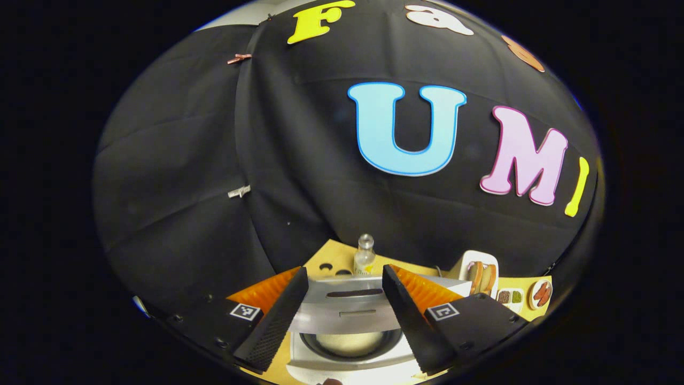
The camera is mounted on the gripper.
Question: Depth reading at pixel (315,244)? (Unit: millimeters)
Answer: 749 millimetres

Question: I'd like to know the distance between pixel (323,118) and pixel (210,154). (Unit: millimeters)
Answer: 451 millimetres

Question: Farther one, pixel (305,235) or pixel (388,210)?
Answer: pixel (305,235)

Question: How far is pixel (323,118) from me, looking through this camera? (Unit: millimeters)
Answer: 471 millimetres

